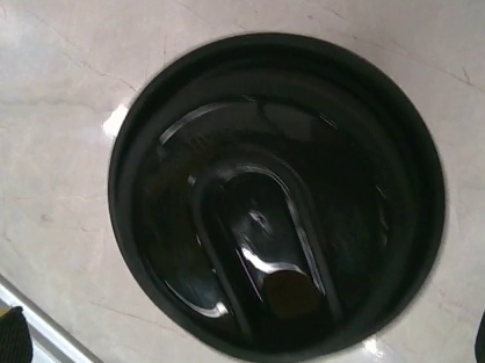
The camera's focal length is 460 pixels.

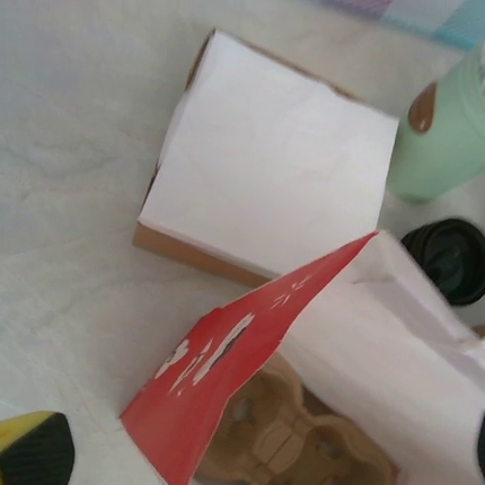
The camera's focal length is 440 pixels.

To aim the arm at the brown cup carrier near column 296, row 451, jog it 0.02 meters right and 0.21 meters down.
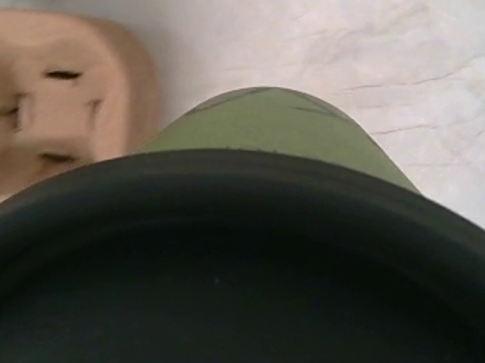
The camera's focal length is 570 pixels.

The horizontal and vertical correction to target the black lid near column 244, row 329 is 0.00 meters right and 0.03 meters up.
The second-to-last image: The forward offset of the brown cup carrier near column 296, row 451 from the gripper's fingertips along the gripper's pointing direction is 0.18 meters.
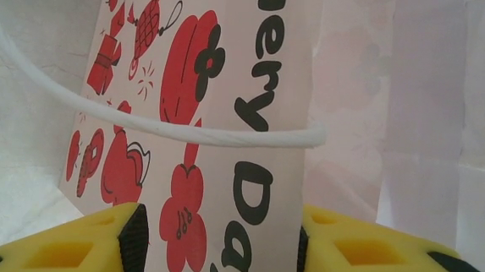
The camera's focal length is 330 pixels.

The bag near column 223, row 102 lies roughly 0.03 meters from the fingertips.
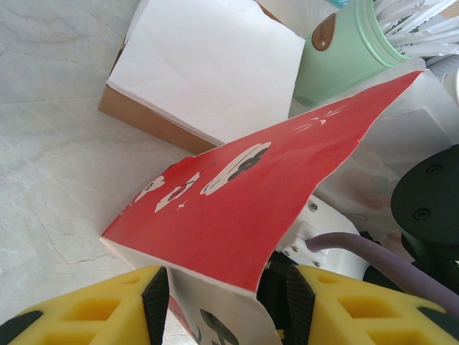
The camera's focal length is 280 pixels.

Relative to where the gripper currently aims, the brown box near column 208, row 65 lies 0.02 meters left and 0.04 meters up.
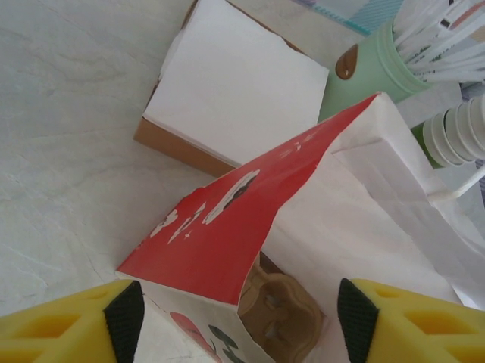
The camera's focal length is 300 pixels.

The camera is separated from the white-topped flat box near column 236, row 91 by 0.35 meters.
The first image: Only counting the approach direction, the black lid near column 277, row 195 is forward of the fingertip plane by 0.02 meters.
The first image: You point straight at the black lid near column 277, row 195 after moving 0.01 meters right and 0.02 meters up.
